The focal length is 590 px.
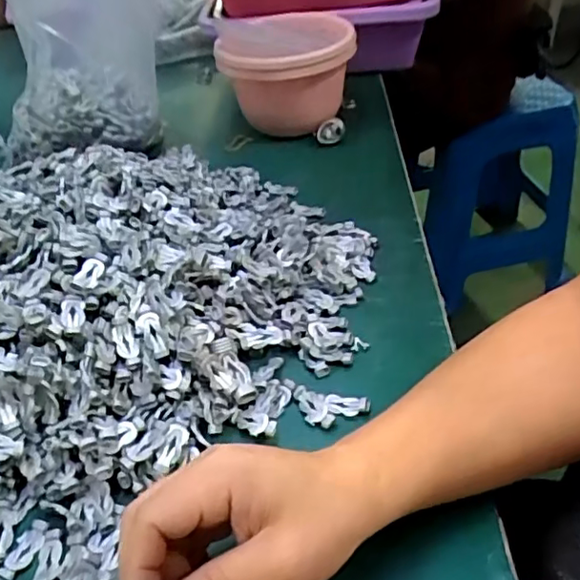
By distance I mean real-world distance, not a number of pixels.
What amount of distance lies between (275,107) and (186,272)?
30.0 cm

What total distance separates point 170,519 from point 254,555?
0.123ft

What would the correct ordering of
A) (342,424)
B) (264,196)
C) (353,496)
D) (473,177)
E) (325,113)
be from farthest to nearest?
(473,177) > (325,113) > (264,196) > (342,424) > (353,496)

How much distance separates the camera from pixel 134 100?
0.611 metres

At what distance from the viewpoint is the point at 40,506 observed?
0.338 metres

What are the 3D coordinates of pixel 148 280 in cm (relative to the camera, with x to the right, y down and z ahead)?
(-9.4, -0.6, 39.4)

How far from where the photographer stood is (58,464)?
1.105ft

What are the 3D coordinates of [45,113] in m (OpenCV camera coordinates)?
(-0.246, -0.178, 0.596)

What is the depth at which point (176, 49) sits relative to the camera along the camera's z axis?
89.7 centimetres

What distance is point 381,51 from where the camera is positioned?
0.680 meters

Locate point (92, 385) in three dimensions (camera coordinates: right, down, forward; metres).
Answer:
(-0.116, 0.056, 0.347)

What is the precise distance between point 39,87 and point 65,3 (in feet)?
0.437

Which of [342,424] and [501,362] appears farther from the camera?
[342,424]

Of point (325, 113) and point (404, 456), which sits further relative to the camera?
point (325, 113)

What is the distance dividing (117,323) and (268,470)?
0.165 m

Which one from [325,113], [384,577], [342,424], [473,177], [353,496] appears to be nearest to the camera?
[353,496]

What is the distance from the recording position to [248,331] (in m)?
0.415

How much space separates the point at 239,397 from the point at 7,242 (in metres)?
0.200

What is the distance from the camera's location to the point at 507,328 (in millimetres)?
338

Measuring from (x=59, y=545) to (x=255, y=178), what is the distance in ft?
1.216

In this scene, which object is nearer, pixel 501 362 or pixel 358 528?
pixel 358 528

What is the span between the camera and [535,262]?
1.303 m

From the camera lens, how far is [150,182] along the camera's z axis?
0.468 metres
